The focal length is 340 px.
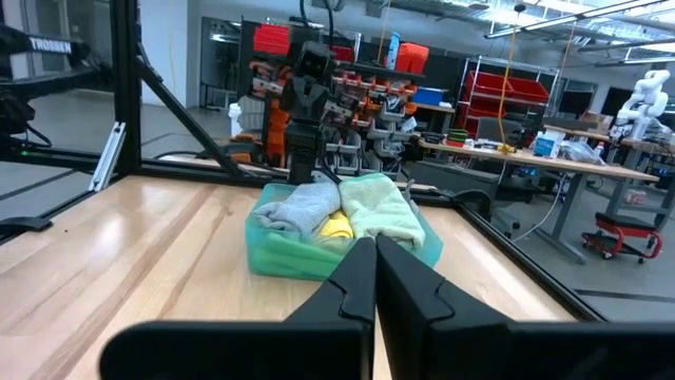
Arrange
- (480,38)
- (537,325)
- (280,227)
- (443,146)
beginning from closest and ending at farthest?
(537,325), (280,227), (443,146), (480,38)

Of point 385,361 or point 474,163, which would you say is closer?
point 385,361

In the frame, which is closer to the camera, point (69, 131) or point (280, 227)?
point (280, 227)

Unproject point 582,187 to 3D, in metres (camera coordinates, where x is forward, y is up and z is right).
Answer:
(2.951, 0.040, 2.138)

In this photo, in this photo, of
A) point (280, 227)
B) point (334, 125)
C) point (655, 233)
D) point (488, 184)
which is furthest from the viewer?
point (655, 233)

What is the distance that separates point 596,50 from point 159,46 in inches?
255.70

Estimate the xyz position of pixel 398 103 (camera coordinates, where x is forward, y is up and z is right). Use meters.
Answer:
(2.400, 0.617, 0.425)

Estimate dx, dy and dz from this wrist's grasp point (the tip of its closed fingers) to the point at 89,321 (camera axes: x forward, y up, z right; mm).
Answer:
(210, -104, -245)

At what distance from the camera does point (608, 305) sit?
2175mm

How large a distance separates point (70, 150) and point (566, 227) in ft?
11.862

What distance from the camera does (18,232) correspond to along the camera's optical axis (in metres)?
0.447

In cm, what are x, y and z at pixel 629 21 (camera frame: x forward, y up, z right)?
(473.7, 238.1, 407.9)

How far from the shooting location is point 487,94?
184.20 inches

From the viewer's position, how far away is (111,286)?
370mm

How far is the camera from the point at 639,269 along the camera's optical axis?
9.127ft

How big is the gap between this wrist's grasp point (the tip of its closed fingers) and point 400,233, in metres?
0.322

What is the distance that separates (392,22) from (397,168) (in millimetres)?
3691

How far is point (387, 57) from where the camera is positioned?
2.453m

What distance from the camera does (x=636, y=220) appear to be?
2.998 metres

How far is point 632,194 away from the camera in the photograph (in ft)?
10.759

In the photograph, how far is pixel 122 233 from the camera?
481 millimetres

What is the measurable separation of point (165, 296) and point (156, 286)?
22 mm

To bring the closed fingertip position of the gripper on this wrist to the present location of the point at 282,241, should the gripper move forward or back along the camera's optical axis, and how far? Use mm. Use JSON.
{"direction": "forward", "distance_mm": 306}

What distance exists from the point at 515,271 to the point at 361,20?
18.212ft

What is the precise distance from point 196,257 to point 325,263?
17.4cm

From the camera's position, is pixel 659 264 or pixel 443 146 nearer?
pixel 443 146

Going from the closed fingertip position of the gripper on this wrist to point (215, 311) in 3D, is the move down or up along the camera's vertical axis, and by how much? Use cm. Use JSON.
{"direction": "down", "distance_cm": 10.7}
